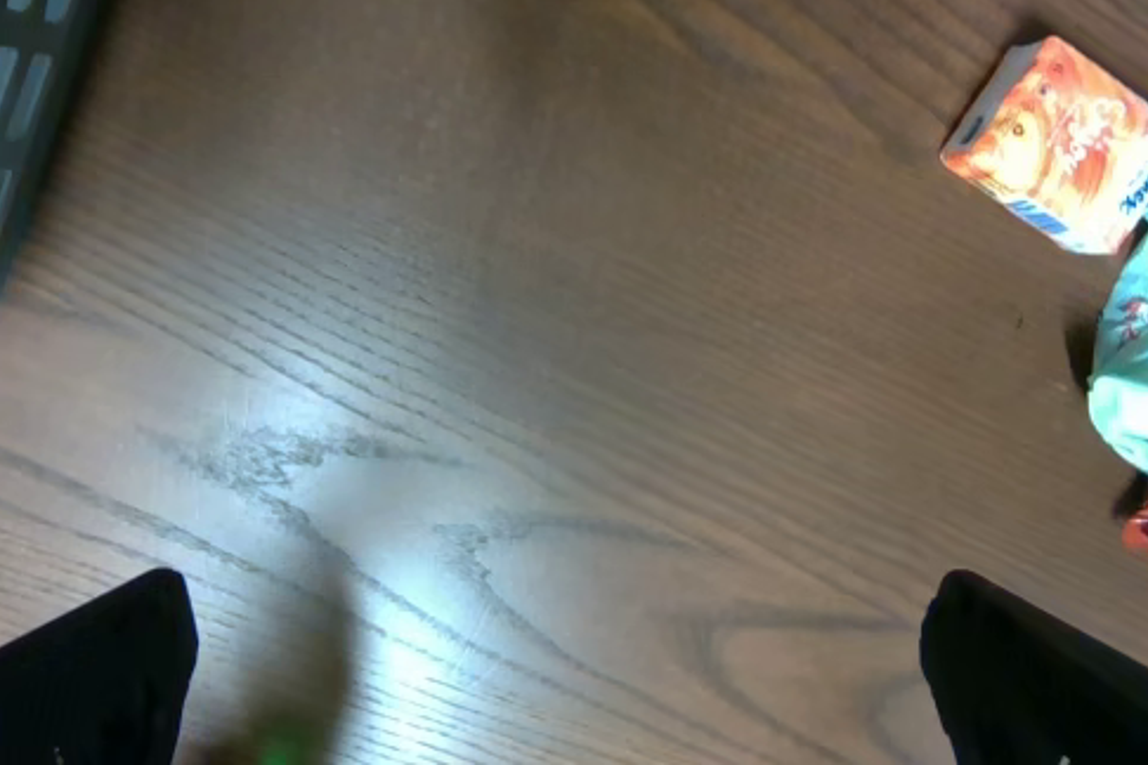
> Does the orange box at (1066, 147) measure less than 10 cm in width?
yes
> Right or left? Which way must the orange box at (1066, 147) be moved for it to appear horizontally centred in the photo?
left
